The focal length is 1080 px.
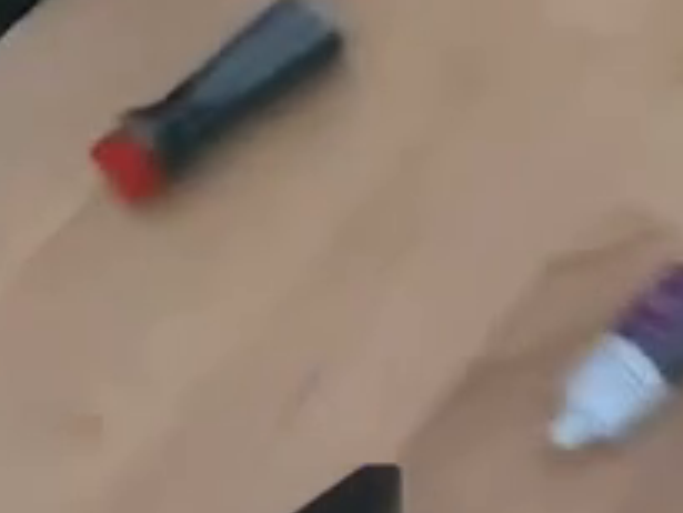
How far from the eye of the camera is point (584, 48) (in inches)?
10.61

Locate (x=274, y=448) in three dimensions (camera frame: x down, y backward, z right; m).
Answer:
(0.042, -0.239, -0.014)

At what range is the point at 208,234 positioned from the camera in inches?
10.28

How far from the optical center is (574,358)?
9.36 inches

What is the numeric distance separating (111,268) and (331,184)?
2.15 inches

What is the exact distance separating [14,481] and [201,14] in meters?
0.124

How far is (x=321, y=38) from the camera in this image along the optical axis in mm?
263

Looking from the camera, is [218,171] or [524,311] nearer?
[524,311]

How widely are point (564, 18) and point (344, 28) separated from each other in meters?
0.056

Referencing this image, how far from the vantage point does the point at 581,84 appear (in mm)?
265

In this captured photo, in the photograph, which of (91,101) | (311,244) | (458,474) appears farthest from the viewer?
(91,101)

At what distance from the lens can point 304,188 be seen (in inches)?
10.35

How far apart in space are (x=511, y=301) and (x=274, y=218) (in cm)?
5.9

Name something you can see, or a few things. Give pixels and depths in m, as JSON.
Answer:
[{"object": "vials", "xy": [671, 334], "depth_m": 0.221}, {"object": "red-capped dark tube", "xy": [214, 94], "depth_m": 0.258}]

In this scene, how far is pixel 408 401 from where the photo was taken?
239 millimetres

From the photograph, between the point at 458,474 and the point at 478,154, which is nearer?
the point at 458,474

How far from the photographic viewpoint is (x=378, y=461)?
0.234m

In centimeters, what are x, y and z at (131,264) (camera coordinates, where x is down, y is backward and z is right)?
(0.2, -26.1, -4.8)
